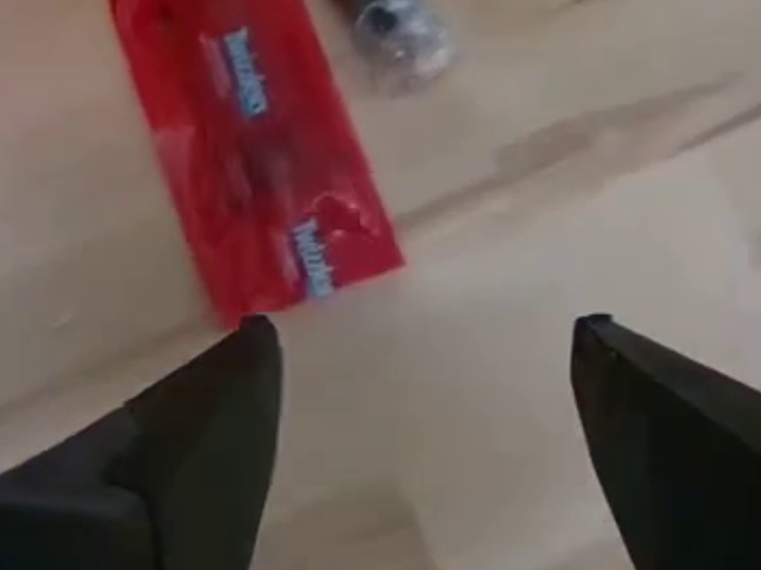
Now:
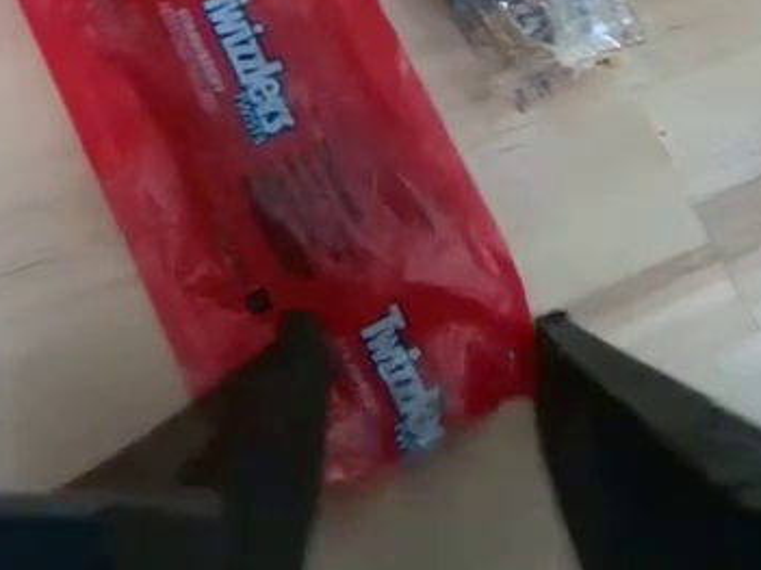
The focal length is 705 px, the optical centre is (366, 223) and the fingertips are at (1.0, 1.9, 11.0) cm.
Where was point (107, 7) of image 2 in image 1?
[166, 33]
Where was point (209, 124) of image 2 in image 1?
[220, 107]
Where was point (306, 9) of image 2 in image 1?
[277, 41]
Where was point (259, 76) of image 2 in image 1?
[250, 82]
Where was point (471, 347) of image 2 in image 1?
[354, 244]
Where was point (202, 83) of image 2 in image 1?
[219, 83]
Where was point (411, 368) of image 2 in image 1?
[320, 254]
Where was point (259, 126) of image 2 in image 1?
[248, 110]
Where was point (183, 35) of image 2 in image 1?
[210, 55]
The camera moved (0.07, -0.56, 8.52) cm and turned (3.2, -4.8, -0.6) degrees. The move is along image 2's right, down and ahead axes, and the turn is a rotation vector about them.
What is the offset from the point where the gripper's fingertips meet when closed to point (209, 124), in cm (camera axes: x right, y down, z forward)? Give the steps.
Match in image 1: (220, 107)
Lens distortion: small
Corrected for the turn = (220, 107) rotated by (-3.2, 4.8, 0.6) degrees = (283, 147)
Disparity in x = 283 − 209 = 74 px
Pixels from centre = 283 − 366 = -83 px
Depth = (focal length × move right − pixels from centre × move ahead) / disparity = (705 × 0.07 − (-83) × 8.52) / 74 = (49.35 − (-707.16)) / 74 = 756.51 / 74 = 10.2 cm
Right of the camera = (x − centre x) × depth / focal length = (209 − 366) × 10.2 / 705 = -2.3 cm
Down from the camera = (y − centre y) × depth / focal length = (124 − 223) × 10.2 / 705 = -1.4 cm
Offset = (right, down, depth) − fingertips = (-2.3, -1.4, 10.2) − (1.0, 1.9, 11.0) = (-3.3, -3.3, -0.8) cm
Between the fingers? no
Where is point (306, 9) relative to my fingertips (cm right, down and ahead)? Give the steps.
Match in image 1: (277, 41)
Lens distortion: small
Corrected for the turn = (277, 41) rotated by (-3.2, 4.8, 0.6) degrees = (339, 83)
Disparity in y = 83 − 9 = 74 px
Pixels from centre = 83 − 223 = -140 px
Depth = (focal length × move down − pixels from centre × move ahead) / disparity = (705 × (-0.56) − (-140) × 8.52) / 74 = (-394.8 − (-1192.8)) / 74 = 798 / 74 = 10.8 cm
Right of the camera = (x − centre x) × depth / focal length = (306 − 366) × 10.8 / 705 = -0.9 cm
Down from the camera = (y − centre y) × depth / focal length = (9 − 223) × 10.8 / 705 = -3.3 cm
Offset = (right, down, depth) − fingertips = (-0.9, -3.3, 10.8) − (1.0, 1.9, 11.0) = (-1.9, -5.2, -0.2) cm
Between the fingers? no
